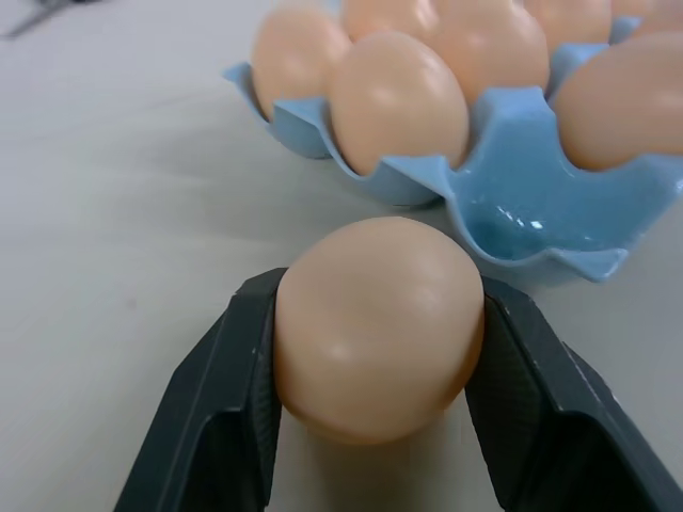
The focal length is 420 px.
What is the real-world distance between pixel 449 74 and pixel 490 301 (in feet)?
0.256

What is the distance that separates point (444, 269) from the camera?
0.077 meters

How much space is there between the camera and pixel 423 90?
0.118m

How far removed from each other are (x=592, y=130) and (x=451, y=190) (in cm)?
4.7

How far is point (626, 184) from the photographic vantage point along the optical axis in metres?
0.107

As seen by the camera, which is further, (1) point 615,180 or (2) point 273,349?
(1) point 615,180

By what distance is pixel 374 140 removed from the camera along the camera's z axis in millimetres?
120

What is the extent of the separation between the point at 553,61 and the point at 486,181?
65 millimetres

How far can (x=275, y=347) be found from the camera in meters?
0.075

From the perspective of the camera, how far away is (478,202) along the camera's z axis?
0.403 ft

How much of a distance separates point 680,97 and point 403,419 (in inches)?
4.16

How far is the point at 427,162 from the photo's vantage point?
0.370ft

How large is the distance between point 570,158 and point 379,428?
10.1 centimetres

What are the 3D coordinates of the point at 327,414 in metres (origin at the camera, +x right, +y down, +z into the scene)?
(-0.002, 0.027, 0.072)

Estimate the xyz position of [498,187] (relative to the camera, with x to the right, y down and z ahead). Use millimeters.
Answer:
(46, -21, 123)

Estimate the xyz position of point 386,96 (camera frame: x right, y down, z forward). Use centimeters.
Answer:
(1.3, -4.5, 11.7)

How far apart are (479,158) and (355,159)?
36mm

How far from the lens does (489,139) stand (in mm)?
120

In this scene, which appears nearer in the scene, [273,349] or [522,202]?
[273,349]

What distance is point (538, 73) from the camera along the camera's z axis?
5.40 inches

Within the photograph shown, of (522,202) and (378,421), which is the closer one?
(378,421)
